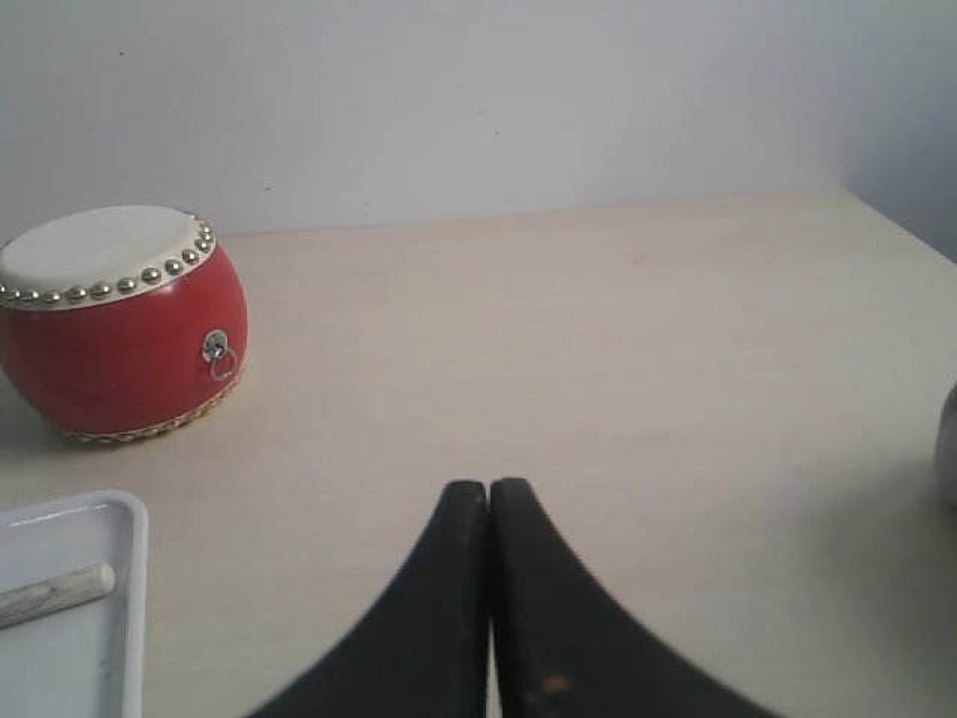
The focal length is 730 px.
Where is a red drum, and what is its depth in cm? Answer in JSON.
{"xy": [124, 305], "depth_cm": 38.0}
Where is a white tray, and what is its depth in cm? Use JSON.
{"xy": [71, 664], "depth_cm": 30.0}
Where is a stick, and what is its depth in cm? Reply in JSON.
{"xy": [71, 590], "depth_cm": 32.9}
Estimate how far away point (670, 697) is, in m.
0.062
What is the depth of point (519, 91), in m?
0.619
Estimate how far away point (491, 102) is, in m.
0.623
